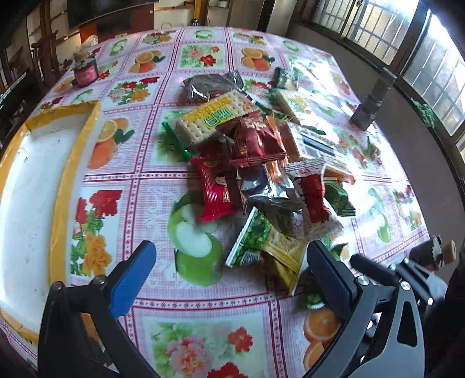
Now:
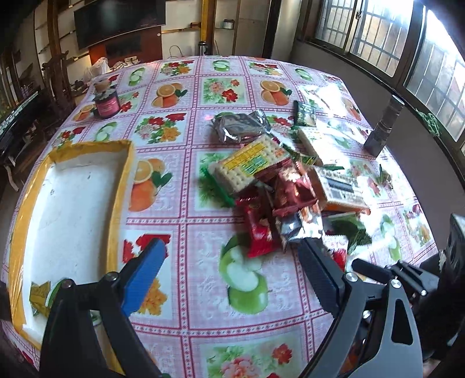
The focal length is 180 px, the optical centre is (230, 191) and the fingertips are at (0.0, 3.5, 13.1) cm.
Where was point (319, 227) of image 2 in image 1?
[289, 186]
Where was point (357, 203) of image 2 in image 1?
[339, 168]
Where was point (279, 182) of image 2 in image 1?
[239, 130]
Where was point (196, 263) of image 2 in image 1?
[144, 221]
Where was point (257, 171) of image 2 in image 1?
[219, 123]
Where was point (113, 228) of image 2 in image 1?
[65, 184]
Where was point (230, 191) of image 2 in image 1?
[187, 143]
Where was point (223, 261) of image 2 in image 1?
[173, 219]
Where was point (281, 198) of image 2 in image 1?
[240, 147]
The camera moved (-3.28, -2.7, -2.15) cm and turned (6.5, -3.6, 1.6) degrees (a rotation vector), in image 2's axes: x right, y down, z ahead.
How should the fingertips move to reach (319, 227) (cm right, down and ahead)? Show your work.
In image 1: (289, 186)
Lens distortion: too large to triangulate
Depth by eye ≈ 17.7 cm
Right of the camera ≈ 9.7 cm
Down from the camera ≈ 3.9 cm
Offset = (right, down, depth) - fingertips = (9.7, 3.9, 17.7) - (0.0, 3.5, 13.1) = (9.7, 0.4, 4.6) cm
Between the fingers? no
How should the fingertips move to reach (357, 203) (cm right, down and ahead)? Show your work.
In image 1: (339, 168)
Lens distortion: too large to triangulate
Depth by eye ≈ 19.8 cm
Right of the camera ≈ 17.2 cm
Down from the camera ≈ 1.6 cm
Offset = (right, down, depth) - fingertips = (17.2, 1.6, 19.8) - (0.0, 3.5, 13.1) = (17.2, -1.9, 6.7) cm
Between the fingers? no
